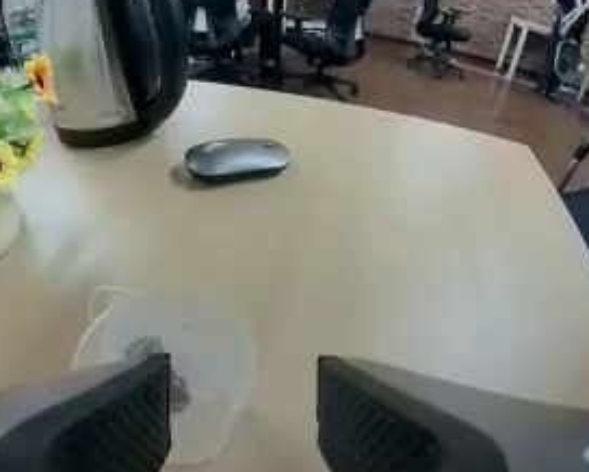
Give me the depth of point <388, 98>. Report lengths in metres. Format: JSON Answer: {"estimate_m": 2.58}
I need the actual distance from point <356, 72> to point <265, 102>, not the on-screen one. Report lengths in metres. Format: JSON Answer: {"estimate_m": 3.01}
Depth check: is point <265, 102> in front of point <494, 102> from the camera's point of view? Format: JSON Answer: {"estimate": true}
Which of these is closer to the viewer: point <356, 72> or point <499, 16>? Format: JSON Answer: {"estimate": "point <356, 72>"}
How far would I have to move to get from point <388, 98> to point <499, 16> in a straight line (metres)? Format: JSON Answer: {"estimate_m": 2.77}
Which object lies further away from the lens, point <382, 46> or point <453, 351>? Format: JSON Answer: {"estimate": "point <382, 46>"}
